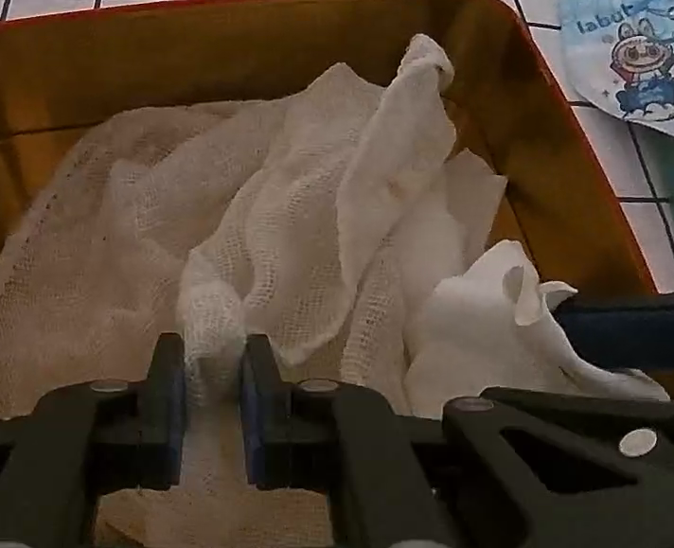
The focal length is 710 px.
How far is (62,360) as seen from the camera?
17.8 cm

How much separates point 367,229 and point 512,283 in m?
0.04

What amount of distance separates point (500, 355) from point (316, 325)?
0.142ft

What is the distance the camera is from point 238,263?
168 mm

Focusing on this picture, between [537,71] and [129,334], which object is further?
[537,71]

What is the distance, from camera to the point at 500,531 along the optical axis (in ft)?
0.25

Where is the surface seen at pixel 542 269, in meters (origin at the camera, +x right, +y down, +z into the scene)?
(0.066, 0.000, 0.222)

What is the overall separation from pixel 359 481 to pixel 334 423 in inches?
0.74

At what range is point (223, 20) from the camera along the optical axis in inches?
7.77

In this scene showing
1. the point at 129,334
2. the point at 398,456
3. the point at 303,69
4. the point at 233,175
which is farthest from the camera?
the point at 303,69

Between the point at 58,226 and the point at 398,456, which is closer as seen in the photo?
the point at 398,456

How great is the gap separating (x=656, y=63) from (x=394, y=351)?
0.19 metres

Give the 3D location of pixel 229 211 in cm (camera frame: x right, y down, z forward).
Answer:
(-2.7, -1.6, 18.0)

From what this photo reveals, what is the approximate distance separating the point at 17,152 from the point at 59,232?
37 mm

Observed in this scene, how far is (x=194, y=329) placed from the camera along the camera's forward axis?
138 mm

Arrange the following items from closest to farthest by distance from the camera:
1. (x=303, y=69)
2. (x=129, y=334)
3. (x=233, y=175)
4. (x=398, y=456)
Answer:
(x=398, y=456)
(x=129, y=334)
(x=233, y=175)
(x=303, y=69)

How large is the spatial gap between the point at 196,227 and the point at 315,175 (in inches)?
1.44

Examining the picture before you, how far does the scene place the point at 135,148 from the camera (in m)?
0.21

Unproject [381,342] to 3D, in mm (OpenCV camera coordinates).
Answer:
(11, 16, 169)

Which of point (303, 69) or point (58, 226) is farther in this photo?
point (303, 69)

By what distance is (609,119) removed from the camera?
285mm

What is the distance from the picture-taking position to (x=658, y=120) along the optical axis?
26.2cm

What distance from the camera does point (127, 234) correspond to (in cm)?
18.6
